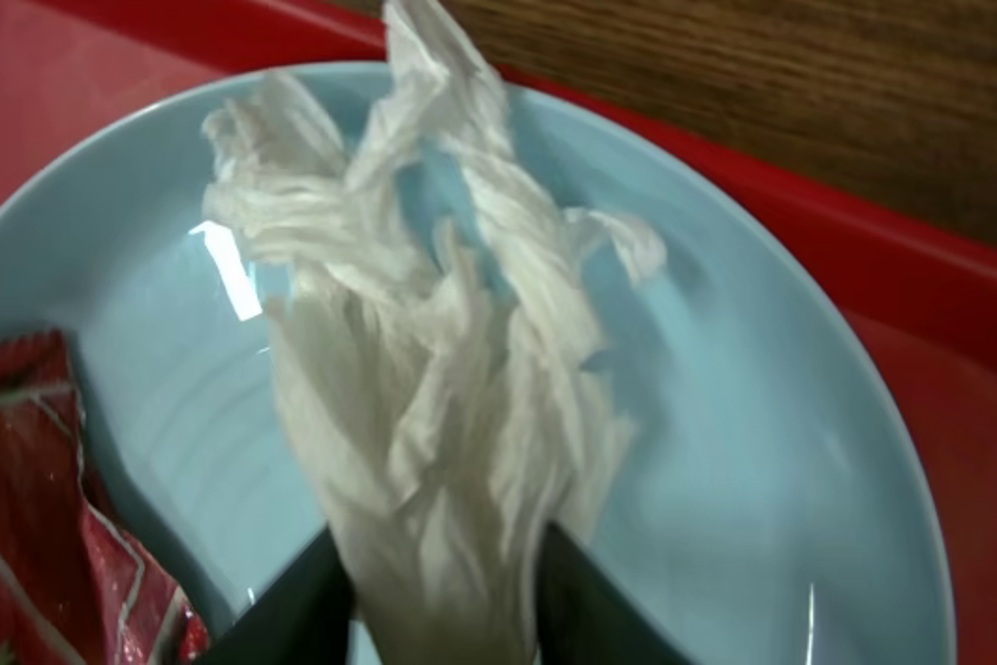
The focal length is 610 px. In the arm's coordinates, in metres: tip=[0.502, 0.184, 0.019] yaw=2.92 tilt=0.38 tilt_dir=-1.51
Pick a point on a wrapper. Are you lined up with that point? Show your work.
Wrapper: pixel (59, 592)
Where the gripper would land: (441, 549)
Error right in the image ≈ -0.073 m
Error up in the image ≈ -0.016 m
Image right, in the arm's axes = (cos(yaw), sin(yaw)) = (cos(2.92), sin(2.92)) = (-0.976, 0.220)
Image up, in the arm's axes = (-sin(yaw), cos(yaw)) = (-0.220, -0.976)
Move = error right · image right + error up · image up = -0.073 · (-0.976, 0.220) + (-0.016) · (-0.220, -0.976) = (0.075, 0.000) m
New position = tip + move = (0.502, 0.184) + (0.075, 0.000) = (0.577, 0.184) m
Length of the move = √(0.075² + 0.000²) = 0.075 m
Lined up (within 0.02 m)? 0.075 ≥ 0.02, so no
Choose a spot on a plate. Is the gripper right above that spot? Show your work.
Plate: pixel (768, 543)
Where the gripper would land: (441, 549)
Error right in the image ≈ 0.054 m
Error up in the image ≈ -0.002 m
Image right, in the arm's axes = (cos(yaw), sin(yaw)) = (cos(2.92), sin(2.92)) = (-0.976, 0.220)
Image up, in the arm's axes = (-sin(yaw), cos(yaw)) = (-0.220, -0.976)
Move = error right · image right + error up · image up = 0.054 · (-0.976, 0.220) + (-0.002) · (-0.220, -0.976) = (-0.052, 0.014) m
New position = tip + move = (0.502, 0.184) + (-0.052, 0.014) = (0.450, 0.198) m
Length of the move = √((-0.052)² + 0.014²) = 0.054 m
Lined up (within 0.02 m)? 0.054 ≥ 0.02, so no
